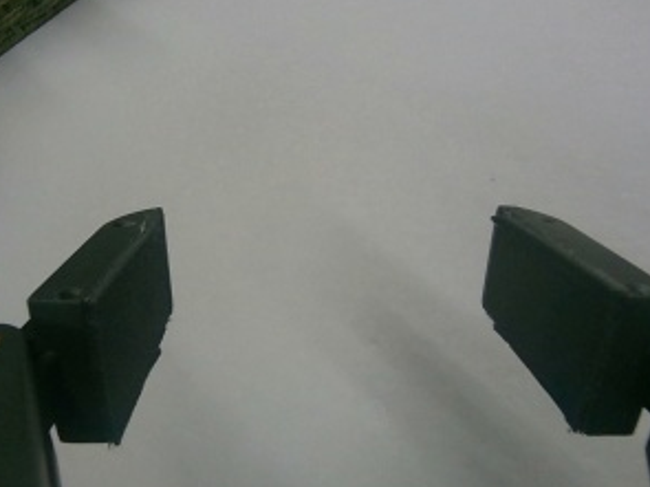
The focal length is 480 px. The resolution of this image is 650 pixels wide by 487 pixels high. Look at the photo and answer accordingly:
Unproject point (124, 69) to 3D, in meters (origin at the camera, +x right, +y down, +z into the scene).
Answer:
(-0.122, -0.106, 0.284)

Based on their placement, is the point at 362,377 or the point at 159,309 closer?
the point at 159,309

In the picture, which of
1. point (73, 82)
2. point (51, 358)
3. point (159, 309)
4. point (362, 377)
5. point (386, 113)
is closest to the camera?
point (51, 358)

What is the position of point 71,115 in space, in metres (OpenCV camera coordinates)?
(-0.150, -0.076, 0.273)

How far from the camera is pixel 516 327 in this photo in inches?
3.81

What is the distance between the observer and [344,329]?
0.16 meters

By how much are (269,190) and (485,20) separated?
0.12m

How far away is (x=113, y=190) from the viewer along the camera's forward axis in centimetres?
22.7

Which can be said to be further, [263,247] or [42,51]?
[42,51]

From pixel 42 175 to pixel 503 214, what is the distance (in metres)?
0.24

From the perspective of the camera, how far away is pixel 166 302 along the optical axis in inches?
3.87

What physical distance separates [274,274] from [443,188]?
70 millimetres

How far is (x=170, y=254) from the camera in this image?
19.6cm

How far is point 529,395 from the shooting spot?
0.441 feet

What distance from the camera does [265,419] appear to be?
0.15 m

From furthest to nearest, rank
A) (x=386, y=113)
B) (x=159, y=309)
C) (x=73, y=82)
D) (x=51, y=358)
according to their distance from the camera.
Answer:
(x=73, y=82), (x=386, y=113), (x=159, y=309), (x=51, y=358)

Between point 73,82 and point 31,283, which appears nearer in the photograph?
point 31,283

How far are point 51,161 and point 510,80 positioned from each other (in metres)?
0.23

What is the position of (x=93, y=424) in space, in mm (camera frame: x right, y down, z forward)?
(-36, 28, 72)

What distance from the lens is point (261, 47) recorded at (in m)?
0.26

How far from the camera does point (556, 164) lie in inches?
6.74

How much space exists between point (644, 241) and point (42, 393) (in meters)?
0.16
